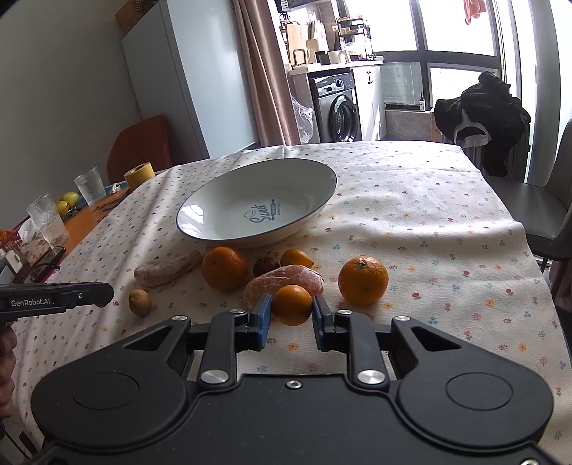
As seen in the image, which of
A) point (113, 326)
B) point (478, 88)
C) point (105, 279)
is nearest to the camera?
point (113, 326)

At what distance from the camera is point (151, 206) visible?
0.430 m

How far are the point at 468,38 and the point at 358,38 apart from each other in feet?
3.735

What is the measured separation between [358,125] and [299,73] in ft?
2.594

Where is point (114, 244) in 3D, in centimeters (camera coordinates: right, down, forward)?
(-29.8, 1.5, 36.9)

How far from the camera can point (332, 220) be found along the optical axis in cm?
30.5

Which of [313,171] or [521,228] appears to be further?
[313,171]

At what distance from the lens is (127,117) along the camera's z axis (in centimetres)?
115.3

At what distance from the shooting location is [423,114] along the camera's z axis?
2.195 meters

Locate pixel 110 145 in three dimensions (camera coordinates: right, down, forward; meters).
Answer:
(-0.990, -0.486, 1.130)

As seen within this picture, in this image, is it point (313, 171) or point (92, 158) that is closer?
point (313, 171)

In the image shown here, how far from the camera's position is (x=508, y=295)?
16.6cm

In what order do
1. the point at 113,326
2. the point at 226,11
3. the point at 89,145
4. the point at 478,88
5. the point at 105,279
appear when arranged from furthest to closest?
the point at 89,145, the point at 226,11, the point at 478,88, the point at 105,279, the point at 113,326

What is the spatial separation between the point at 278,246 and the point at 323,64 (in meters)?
1.934

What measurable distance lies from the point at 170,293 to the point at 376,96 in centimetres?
263.1

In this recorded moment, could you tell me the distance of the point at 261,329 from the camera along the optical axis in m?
0.097

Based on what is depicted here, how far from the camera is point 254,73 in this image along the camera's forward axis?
44.25 inches

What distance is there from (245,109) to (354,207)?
1.087 metres

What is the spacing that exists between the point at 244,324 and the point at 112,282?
0.290 metres

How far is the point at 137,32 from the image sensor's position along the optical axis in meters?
0.836

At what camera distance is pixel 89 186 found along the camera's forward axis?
613mm

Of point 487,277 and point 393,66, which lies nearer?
point 487,277

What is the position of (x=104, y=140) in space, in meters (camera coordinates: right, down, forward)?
(-1.009, -0.509, 1.086)
